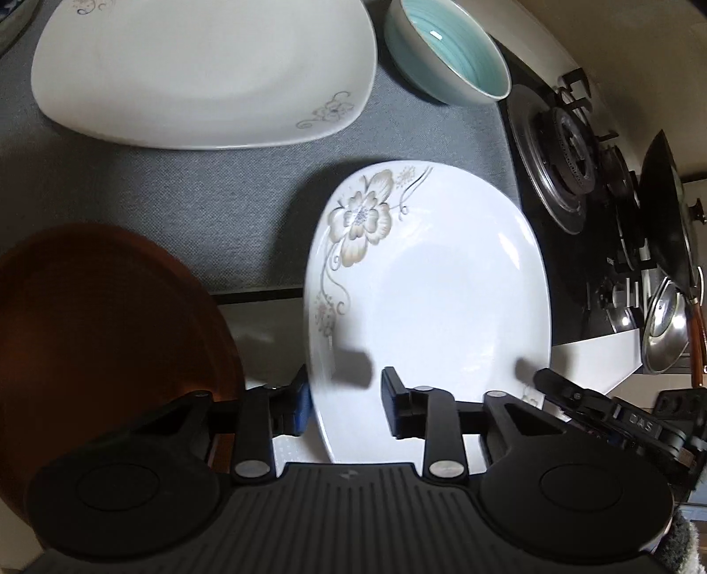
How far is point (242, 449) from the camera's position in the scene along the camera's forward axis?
0.224 feet

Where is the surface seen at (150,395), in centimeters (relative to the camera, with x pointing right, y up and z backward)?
(-8.4, -4.1, -11.7)

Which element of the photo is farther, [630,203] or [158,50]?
[630,203]

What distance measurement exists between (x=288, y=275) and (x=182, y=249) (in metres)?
0.051

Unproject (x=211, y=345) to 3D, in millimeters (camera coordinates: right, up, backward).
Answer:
(-59, -20, -130)

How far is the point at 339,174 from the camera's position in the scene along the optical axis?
0.560ft

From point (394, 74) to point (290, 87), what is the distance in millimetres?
91

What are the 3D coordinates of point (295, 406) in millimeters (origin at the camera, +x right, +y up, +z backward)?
(-18, -36, -104)

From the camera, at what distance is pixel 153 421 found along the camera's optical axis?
0.241 ft

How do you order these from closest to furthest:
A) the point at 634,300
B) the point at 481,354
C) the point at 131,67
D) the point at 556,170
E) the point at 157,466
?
1. the point at 157,466
2. the point at 131,67
3. the point at 481,354
4. the point at 556,170
5. the point at 634,300

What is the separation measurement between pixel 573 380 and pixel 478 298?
0.703ft

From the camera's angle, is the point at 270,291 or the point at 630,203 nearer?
the point at 270,291

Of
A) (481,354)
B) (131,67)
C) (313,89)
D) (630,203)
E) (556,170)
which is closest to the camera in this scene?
(131,67)

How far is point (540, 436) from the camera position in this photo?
0.065 m

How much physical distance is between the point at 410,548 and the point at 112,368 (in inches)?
5.04

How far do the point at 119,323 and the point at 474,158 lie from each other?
252 mm

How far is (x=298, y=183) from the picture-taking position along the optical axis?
157mm

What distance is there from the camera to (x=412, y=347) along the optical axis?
190mm

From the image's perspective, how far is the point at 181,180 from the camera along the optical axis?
127mm

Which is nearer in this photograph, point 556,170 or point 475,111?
point 475,111

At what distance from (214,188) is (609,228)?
0.574 meters

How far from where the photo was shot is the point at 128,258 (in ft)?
0.376

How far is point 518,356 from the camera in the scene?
0.225 meters
